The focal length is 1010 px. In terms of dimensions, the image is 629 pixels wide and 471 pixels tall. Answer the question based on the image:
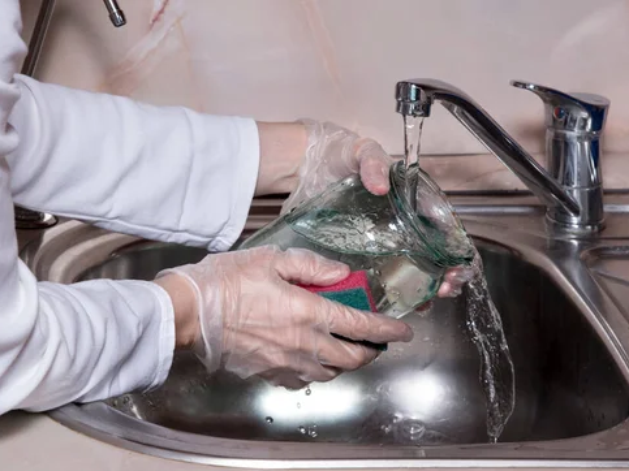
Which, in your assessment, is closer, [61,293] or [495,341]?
[61,293]

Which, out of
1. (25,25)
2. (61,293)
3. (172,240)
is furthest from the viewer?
(25,25)

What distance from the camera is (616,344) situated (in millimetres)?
816

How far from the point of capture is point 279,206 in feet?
3.80

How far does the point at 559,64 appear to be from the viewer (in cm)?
115

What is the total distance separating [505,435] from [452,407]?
0.07m

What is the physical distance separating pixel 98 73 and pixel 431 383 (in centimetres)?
52

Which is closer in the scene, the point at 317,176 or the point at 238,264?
the point at 238,264

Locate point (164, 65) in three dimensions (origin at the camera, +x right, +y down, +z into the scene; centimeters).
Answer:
(-17, -20, 118)

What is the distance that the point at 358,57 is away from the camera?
1158mm

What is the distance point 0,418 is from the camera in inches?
27.8

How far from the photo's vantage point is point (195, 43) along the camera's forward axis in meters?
1.16

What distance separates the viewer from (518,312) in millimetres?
1033

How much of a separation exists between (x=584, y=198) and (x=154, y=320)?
0.52 metres

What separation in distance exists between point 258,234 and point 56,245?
276 mm

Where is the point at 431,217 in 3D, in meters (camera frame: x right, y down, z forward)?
(0.09, -0.01, 0.81)

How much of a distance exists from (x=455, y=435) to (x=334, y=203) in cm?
31

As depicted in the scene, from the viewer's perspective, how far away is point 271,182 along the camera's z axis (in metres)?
1.02

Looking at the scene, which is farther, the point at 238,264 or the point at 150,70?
the point at 150,70

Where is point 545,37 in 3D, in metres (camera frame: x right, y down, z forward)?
(0.26, -0.23, 1.15)

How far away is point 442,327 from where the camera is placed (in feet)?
3.53

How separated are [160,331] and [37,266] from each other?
1.02 feet

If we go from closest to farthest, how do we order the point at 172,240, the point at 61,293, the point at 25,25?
the point at 61,293, the point at 172,240, the point at 25,25
